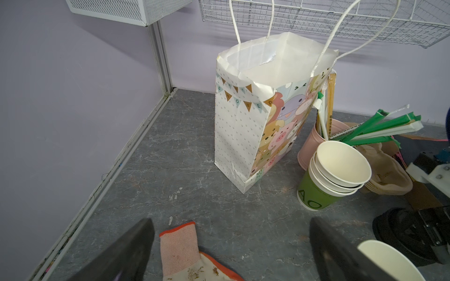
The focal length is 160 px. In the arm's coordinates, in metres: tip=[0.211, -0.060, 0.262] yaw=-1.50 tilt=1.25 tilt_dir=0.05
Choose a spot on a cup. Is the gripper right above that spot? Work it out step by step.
Cup: at (314, 139)
Spot straight below the gripper: (215, 277)
Gap right in the image ≈ 0.222 m
Gap up in the image ≈ 0.232 m
Image right, in the arm's axes = (cos(yaw), sin(yaw)) = (cos(-1.50), sin(-1.50)) = (0.071, -0.997)
Image up, in the arm's axes = (-sin(yaw), cos(yaw)) = (0.997, 0.071)
Move = gap right · image right + gap up · image up = 0.222 · (0.071, -0.997) + 0.232 · (0.997, 0.071) = (0.247, -0.205) m
Goal = tip + move = (0.211, -0.060) + (0.247, -0.205) = (0.458, -0.265) m
Distance to move = √(0.247² + (-0.205)²) = 0.321 m
Lined up (within 0.02 m)? 0.321 ≥ 0.02, so no
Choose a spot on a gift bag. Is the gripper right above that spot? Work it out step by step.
Gift bag: at (272, 72)
Spot straight below the gripper: (215, 277)
Gap right in the image ≈ 0.117 m
Gap up in the image ≈ 0.352 m
Image right, in the arm's axes = (cos(yaw), sin(yaw)) = (cos(-1.50), sin(-1.50)) = (0.071, -0.997)
Image up, in the arm's axes = (-sin(yaw), cos(yaw)) = (0.997, 0.071)
Move = gap right · image right + gap up · image up = 0.117 · (0.071, -0.997) + 0.352 · (0.997, 0.071) = (0.359, -0.092) m
Goal = tip + move = (0.211, -0.060) + (0.359, -0.092) = (0.570, -0.152) m
Distance to move = √(0.359² + (-0.092)²) = 0.371 m
Lined up (within 0.02 m)? 0.371 ≥ 0.02, so no
